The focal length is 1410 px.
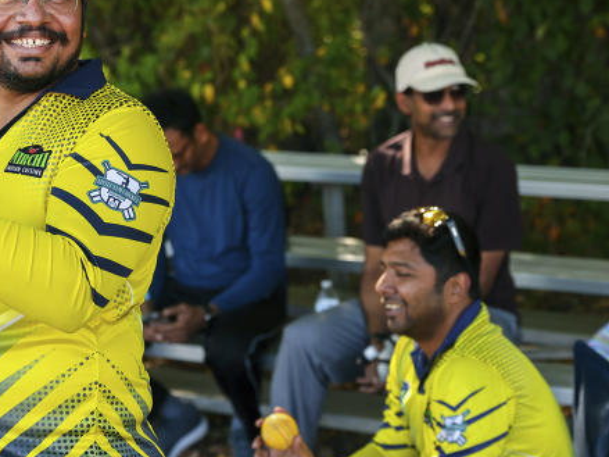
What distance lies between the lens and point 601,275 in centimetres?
596

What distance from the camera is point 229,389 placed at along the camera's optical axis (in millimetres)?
5751

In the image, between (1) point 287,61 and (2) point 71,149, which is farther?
(1) point 287,61

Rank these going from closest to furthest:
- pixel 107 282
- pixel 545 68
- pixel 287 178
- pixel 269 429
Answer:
pixel 107 282 < pixel 269 429 < pixel 287 178 < pixel 545 68

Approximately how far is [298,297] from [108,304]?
14.8 feet

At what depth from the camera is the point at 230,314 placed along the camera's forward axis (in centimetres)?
583

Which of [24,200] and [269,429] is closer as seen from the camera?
[24,200]

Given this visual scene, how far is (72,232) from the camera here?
219cm

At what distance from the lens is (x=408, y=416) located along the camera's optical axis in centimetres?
394

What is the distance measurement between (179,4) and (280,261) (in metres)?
3.67

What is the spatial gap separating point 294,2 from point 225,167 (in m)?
3.31

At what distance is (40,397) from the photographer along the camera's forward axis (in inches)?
91.3

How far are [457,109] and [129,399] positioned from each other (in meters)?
3.37

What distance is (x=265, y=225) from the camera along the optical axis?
587cm

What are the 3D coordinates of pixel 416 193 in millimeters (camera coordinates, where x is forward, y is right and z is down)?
(5561, 442, -137)

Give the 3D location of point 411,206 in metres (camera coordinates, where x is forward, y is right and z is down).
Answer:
(5.58, 0.42, -0.09)

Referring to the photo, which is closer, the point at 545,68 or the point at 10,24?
the point at 10,24

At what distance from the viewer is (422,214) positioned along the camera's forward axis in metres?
3.99

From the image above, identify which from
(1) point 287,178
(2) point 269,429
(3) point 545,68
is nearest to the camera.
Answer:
(2) point 269,429

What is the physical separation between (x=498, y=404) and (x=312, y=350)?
1954 mm

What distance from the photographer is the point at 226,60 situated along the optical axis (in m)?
9.05

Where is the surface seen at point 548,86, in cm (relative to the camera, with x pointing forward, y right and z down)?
(843, 146, -85)

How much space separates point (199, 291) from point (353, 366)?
900mm
